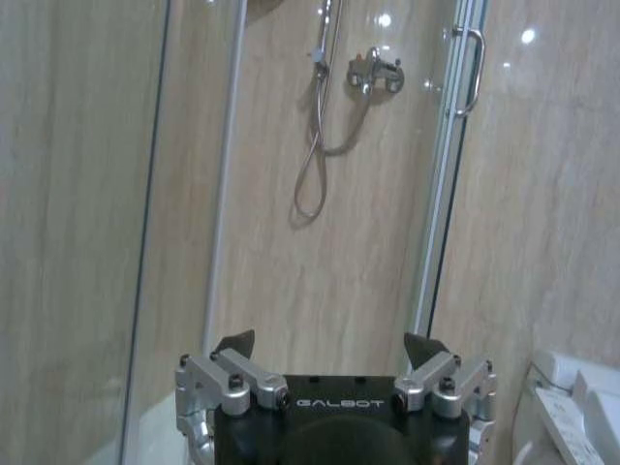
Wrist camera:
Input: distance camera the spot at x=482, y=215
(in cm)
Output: around 107.2 centimeters
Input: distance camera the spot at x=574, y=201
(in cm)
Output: around 101.3 centimeters
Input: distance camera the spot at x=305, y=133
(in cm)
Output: around 118.0 centimeters
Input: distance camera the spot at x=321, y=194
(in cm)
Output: around 117.2 centimeters
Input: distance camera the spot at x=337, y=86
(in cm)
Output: around 115.7 centimeters
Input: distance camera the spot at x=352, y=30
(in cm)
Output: around 114.6 centimeters
